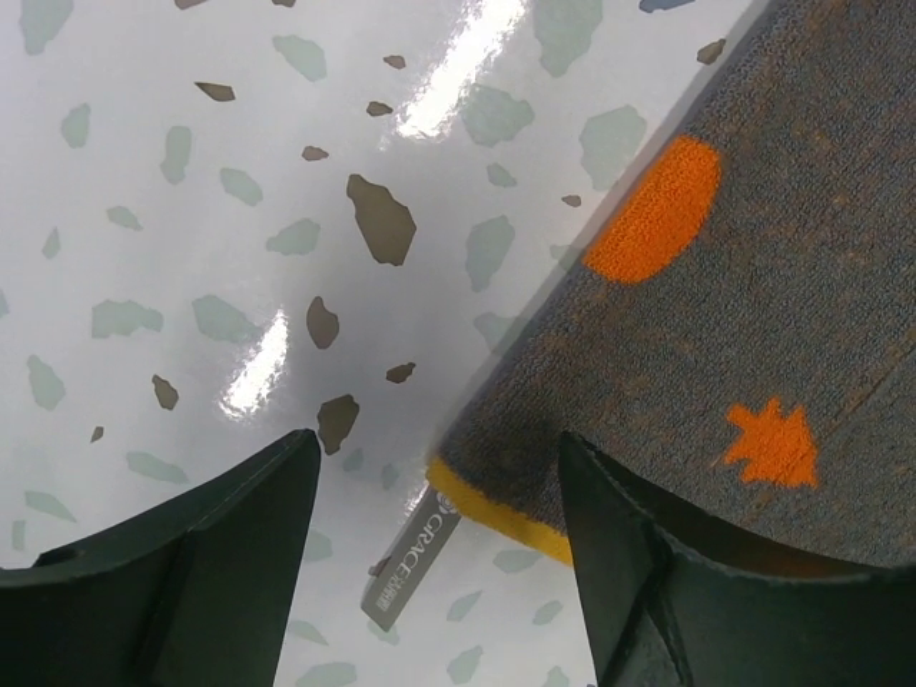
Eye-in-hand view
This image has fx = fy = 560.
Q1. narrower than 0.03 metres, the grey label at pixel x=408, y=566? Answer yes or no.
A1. Yes.

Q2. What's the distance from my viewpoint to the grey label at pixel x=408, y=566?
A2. 17.7 centimetres.

